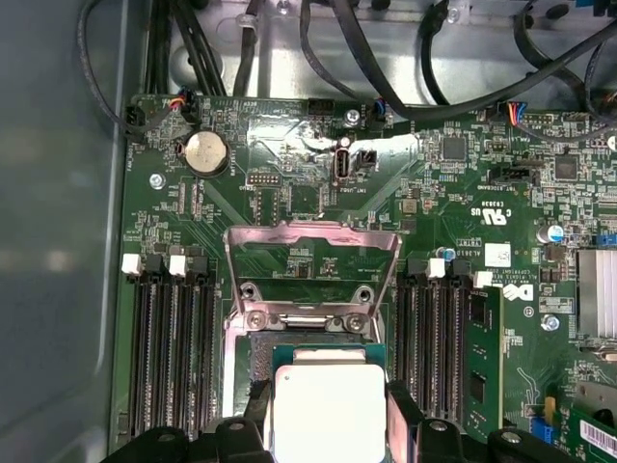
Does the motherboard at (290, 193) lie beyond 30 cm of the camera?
No.

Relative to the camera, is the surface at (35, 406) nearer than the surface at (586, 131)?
Yes.

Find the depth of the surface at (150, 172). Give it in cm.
Maybe 18.6 cm.

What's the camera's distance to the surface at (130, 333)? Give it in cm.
The surface at (130, 333) sits about 17.9 cm away.

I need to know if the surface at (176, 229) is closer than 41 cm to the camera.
Yes.

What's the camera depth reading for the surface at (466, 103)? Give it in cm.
Depth: 18.5 cm.

